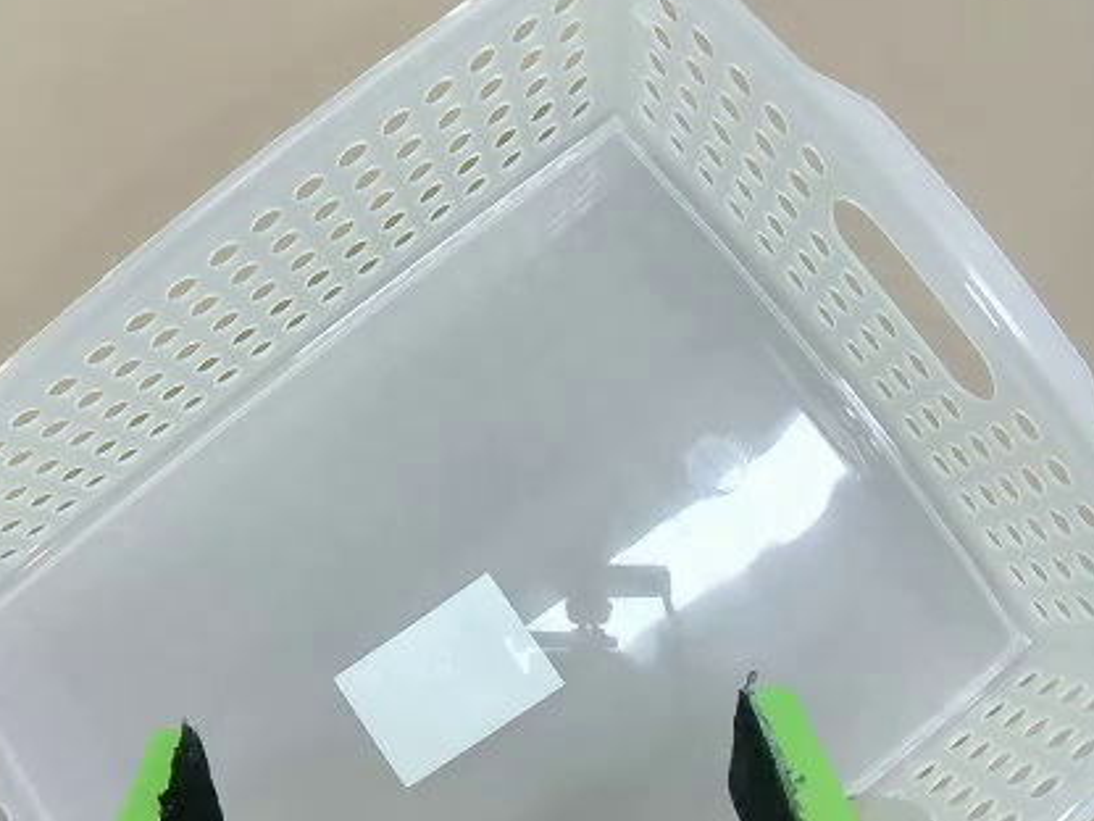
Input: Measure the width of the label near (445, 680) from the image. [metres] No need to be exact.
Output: Something like 0.04 metres.
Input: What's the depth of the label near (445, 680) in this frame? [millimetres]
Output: Roughly 241 millimetres from the viewpoint.
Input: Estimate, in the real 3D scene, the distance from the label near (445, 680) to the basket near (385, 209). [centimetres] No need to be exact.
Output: The distance is about 12 centimetres.
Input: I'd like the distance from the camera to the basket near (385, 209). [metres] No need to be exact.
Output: Roughly 0.23 metres from the viewpoint.
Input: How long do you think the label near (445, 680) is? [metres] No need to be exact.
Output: That's around 0.05 metres.
